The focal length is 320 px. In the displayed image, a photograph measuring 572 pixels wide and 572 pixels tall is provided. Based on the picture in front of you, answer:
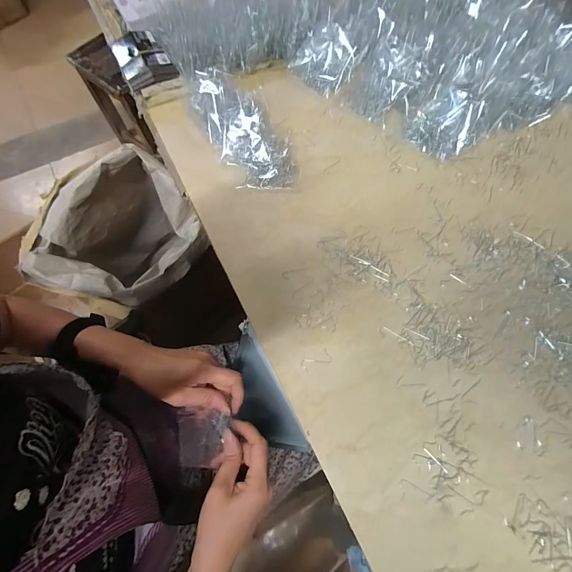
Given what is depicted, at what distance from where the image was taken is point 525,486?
317 mm

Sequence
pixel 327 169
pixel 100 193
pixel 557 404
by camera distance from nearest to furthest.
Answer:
1. pixel 557 404
2. pixel 327 169
3. pixel 100 193

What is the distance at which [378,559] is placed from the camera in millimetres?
297

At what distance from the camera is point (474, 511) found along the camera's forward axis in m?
0.31

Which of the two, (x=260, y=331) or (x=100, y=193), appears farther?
(x=100, y=193)

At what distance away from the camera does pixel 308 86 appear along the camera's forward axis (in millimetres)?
509

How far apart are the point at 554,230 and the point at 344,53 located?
0.40m

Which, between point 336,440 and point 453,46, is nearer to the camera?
point 336,440

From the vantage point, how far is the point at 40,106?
1568 millimetres

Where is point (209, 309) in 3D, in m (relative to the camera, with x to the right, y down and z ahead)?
(-0.159, 0.048, 0.658)

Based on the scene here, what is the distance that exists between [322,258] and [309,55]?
0.35m

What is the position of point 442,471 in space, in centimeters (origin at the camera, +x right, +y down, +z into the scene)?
(15.9, 18.8, 32.2)

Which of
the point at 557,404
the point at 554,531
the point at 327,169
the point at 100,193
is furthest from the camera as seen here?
the point at 100,193

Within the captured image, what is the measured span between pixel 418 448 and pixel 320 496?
0.62 metres

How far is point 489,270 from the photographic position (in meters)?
0.40

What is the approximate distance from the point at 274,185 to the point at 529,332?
0.36m

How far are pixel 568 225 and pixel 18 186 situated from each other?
5.595ft

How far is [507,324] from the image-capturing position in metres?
0.38

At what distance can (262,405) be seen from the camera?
403 mm

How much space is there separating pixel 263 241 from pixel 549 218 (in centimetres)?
38.7

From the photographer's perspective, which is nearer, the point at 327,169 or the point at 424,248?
the point at 424,248

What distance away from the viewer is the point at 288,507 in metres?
0.82

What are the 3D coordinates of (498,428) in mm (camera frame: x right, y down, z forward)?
(226, 151, 337)
